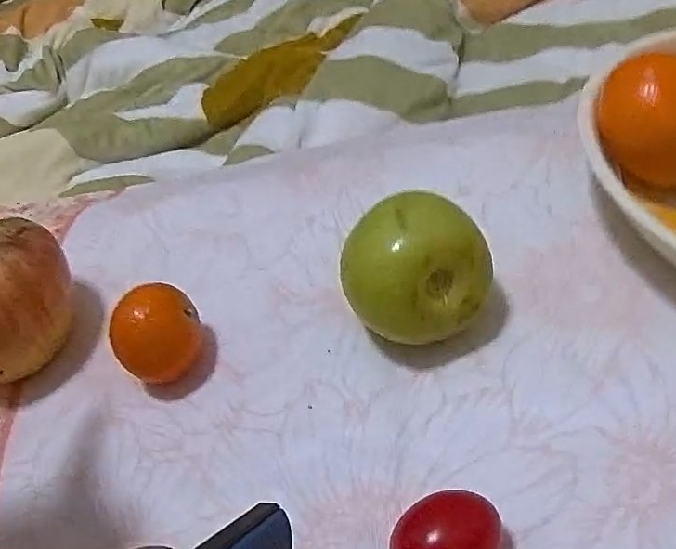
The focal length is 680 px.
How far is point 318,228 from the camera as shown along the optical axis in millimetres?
305

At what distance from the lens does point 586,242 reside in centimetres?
26.6

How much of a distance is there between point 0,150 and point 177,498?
2.154 feet

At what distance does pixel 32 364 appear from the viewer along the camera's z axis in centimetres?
27.2

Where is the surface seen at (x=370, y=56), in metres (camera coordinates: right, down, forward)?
(0.026, -0.217, 0.670)

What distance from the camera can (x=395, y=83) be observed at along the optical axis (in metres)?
0.65

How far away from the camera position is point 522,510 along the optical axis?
0.20m

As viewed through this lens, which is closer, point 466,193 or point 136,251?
point 466,193

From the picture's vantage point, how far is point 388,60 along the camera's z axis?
2.190 feet

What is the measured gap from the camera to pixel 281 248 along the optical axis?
11.90 inches

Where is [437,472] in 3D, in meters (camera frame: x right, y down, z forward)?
(0.031, 0.063, 0.214)

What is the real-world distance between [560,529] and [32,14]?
1.10m

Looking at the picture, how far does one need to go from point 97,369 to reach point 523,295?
177mm

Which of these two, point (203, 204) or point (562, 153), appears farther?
point (203, 204)

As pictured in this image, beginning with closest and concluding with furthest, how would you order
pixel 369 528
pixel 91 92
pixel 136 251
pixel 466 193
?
pixel 369 528, pixel 466 193, pixel 136 251, pixel 91 92

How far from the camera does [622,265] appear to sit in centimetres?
25.4

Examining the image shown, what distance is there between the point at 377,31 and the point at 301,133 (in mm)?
179

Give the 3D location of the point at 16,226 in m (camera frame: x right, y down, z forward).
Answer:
(-0.138, -0.023, 0.273)

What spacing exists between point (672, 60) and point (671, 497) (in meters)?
0.18

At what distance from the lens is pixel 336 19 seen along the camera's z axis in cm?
82.1

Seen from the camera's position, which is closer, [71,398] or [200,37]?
[71,398]

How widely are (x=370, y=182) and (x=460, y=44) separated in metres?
0.50

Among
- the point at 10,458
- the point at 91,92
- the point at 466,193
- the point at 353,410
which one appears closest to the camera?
the point at 353,410
